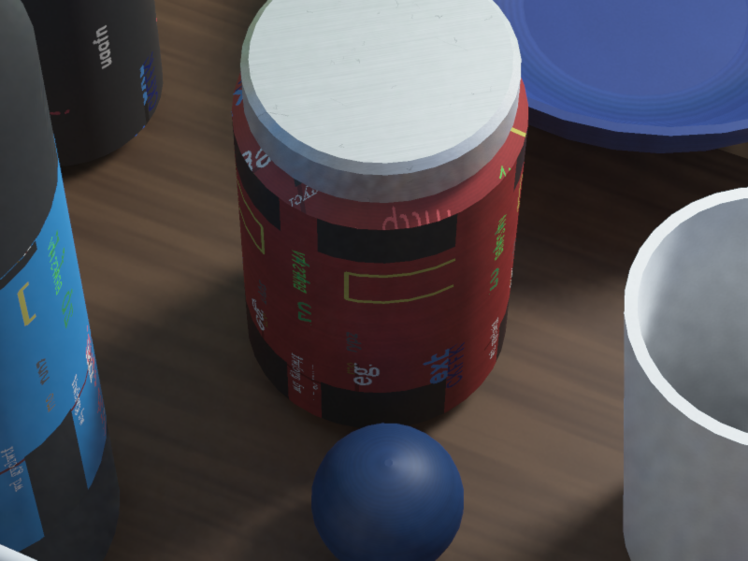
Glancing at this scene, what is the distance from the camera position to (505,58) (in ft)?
1.73

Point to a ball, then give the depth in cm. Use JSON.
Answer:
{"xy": [387, 496], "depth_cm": 55.6}

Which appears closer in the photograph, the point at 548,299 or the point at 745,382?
the point at 745,382

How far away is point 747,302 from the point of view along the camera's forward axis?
0.55 m

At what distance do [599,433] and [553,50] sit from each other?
0.436 feet

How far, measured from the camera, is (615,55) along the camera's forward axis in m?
0.68

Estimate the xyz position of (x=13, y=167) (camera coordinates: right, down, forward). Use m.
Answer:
(-0.071, -0.022, 0.439)

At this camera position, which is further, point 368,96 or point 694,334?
point 694,334

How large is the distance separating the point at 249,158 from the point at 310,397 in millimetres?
90

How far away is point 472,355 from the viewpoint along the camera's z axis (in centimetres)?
59.2

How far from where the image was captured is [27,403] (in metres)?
0.50

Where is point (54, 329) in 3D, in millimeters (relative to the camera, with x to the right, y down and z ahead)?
(-71, 11, 492)

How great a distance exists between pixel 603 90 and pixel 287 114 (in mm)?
179

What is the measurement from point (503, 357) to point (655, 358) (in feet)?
0.26

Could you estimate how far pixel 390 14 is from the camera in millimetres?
535

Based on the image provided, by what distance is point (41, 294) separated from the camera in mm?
477

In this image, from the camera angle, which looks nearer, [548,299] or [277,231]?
[277,231]

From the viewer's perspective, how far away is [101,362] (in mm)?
622
